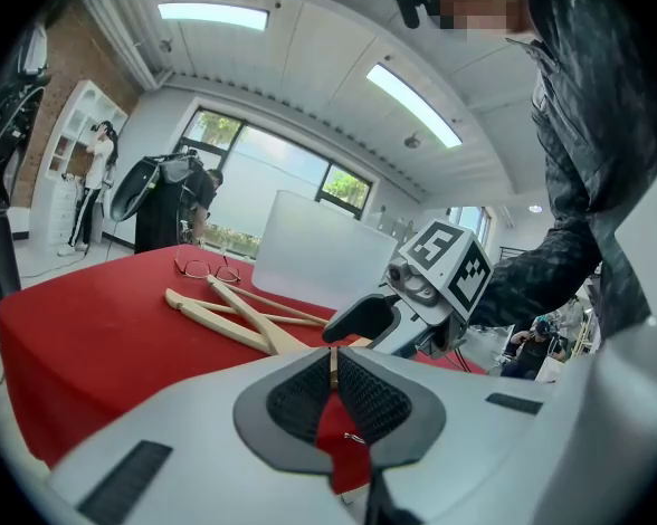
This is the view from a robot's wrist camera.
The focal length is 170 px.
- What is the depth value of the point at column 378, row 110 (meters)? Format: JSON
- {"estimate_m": 1.74}
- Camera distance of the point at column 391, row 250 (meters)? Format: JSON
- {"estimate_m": 0.47}
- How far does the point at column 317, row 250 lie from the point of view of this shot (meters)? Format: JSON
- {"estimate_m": 0.40}
